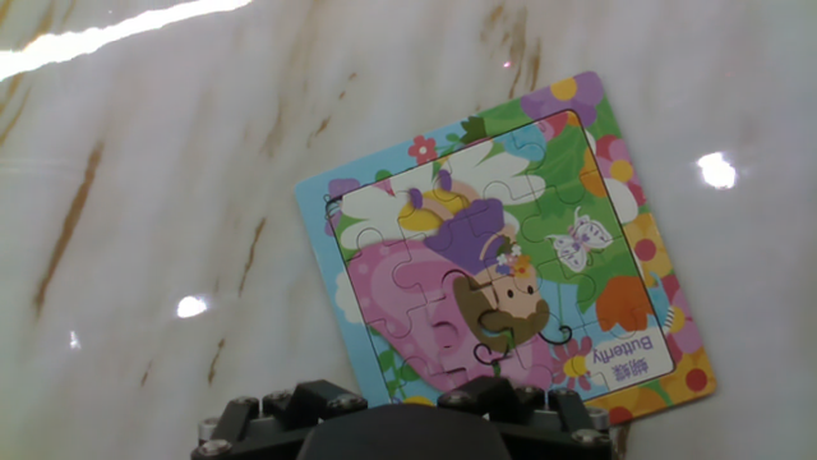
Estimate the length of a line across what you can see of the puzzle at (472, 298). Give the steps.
True span ≈ 14.6 cm
Endpoints: (348, 346), (655, 230)
Span in pixels = √((655 - 348)² + (346 - 230)²) = 328 px
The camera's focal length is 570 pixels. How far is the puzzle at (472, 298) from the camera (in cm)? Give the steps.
Depth = focal length · true span / span in pixels = 570 · 14.6 / 328 = 25.4 cm
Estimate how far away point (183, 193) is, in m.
0.284
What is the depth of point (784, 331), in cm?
24.6
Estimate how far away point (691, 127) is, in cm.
25.5
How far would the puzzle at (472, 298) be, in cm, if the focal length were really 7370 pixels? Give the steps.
Depth = focal length · true span / span in pixels = 7370 · 14.6 / 328 = 328.1 cm
